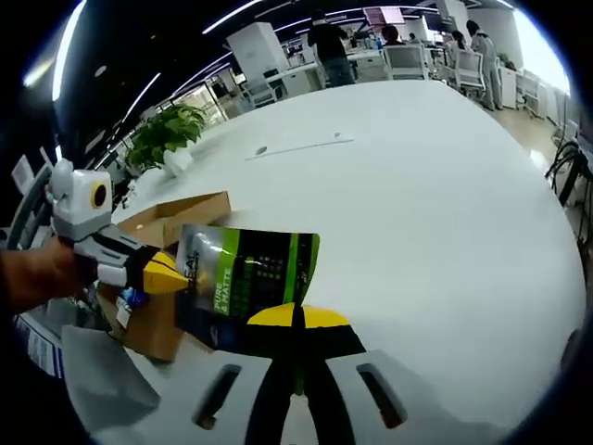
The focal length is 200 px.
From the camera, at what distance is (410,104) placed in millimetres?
438

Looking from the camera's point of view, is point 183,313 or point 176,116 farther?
point 176,116

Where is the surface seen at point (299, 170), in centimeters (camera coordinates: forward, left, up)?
(37.7, -0.5, 9.7)

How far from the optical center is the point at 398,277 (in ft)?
0.592

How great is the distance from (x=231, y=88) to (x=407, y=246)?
21.733 feet

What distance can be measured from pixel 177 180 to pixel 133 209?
1.333 ft

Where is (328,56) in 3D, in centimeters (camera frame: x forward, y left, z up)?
(186.6, -40.7, 213.2)

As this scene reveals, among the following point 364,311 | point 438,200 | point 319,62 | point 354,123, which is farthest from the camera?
point 319,62

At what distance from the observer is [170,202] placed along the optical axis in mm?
416

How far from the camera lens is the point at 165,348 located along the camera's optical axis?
18.4 cm

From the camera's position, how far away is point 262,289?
133mm

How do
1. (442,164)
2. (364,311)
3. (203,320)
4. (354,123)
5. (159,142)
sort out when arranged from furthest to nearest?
(159,142)
(354,123)
(442,164)
(364,311)
(203,320)

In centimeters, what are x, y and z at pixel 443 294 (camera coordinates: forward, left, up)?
(14.7, -14.8, -7.6)

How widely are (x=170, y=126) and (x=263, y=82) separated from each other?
114.58 inches

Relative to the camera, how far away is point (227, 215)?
36.5 centimetres

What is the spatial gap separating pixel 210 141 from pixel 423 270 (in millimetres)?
1019

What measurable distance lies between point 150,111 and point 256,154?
7.327 m

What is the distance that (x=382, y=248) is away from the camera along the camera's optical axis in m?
0.210

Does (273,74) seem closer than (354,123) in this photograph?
No

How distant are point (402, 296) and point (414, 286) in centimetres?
1.6

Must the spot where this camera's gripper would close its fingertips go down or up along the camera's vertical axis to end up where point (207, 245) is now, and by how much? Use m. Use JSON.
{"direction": "up", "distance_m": 0.031}

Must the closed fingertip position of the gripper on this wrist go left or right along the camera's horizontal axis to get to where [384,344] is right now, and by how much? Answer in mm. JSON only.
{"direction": "right", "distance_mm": 70}

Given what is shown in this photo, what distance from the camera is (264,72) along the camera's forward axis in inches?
164.02

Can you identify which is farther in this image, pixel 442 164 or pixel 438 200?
pixel 442 164

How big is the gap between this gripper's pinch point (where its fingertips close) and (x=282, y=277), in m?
0.027

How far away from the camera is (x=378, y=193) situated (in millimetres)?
266

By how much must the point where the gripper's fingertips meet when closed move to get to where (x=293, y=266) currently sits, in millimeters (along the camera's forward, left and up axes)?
(1, 14, 24)
